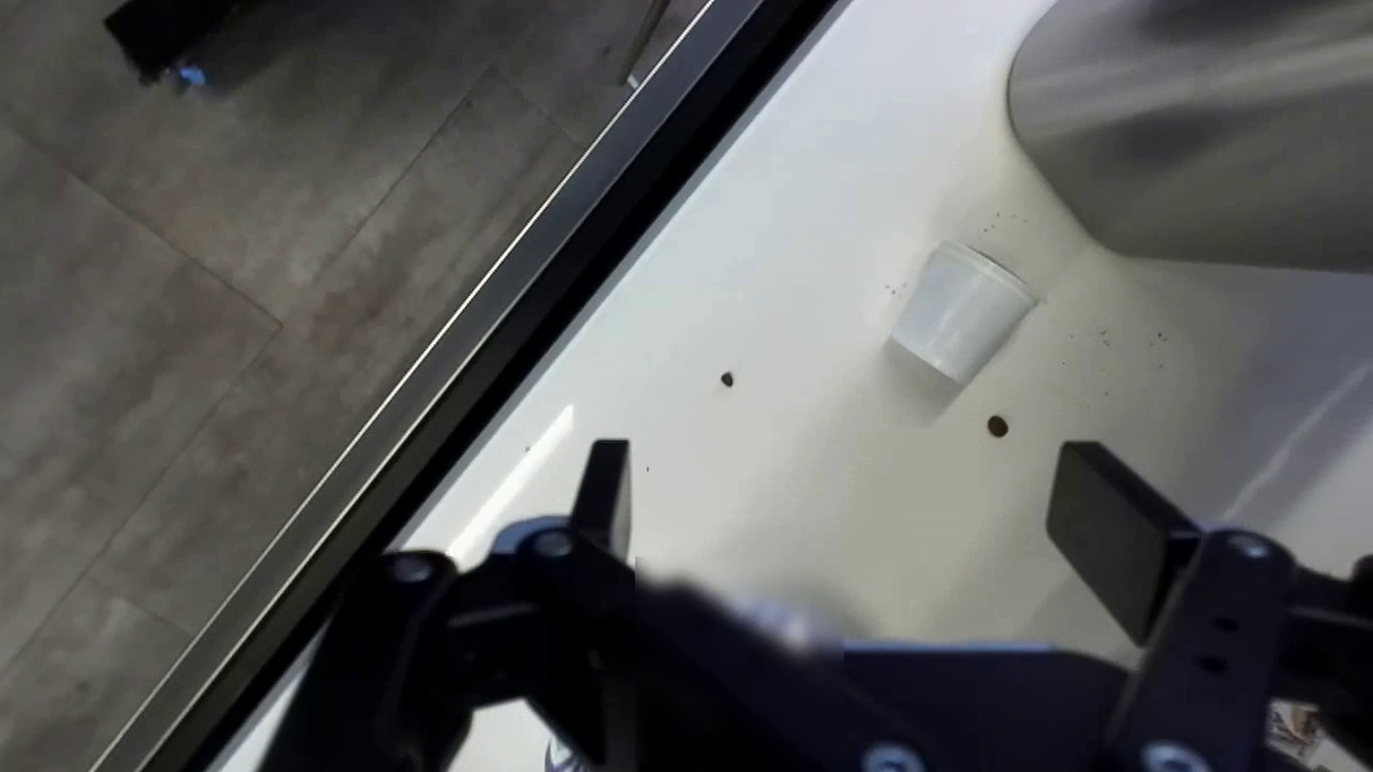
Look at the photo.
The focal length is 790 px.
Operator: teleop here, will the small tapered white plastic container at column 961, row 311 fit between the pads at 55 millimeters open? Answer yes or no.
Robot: Yes
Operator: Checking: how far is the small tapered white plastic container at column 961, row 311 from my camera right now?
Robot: 0.304 meters
